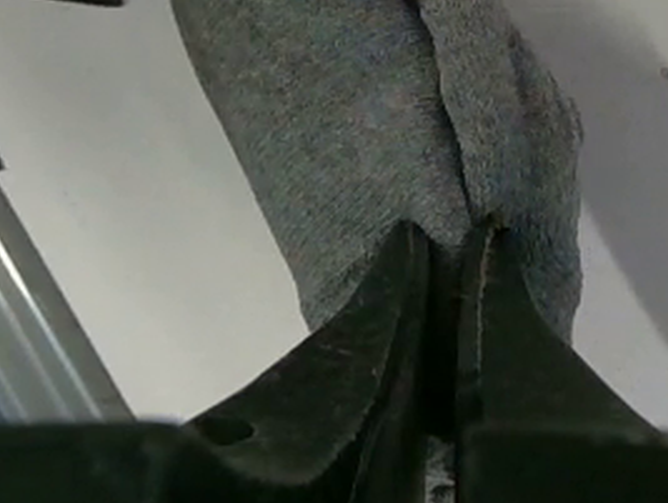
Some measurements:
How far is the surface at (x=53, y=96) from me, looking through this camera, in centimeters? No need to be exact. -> 32 centimeters
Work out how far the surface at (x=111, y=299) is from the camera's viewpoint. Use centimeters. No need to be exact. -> 34 centimeters
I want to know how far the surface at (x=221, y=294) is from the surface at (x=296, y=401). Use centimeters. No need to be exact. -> 21 centimeters
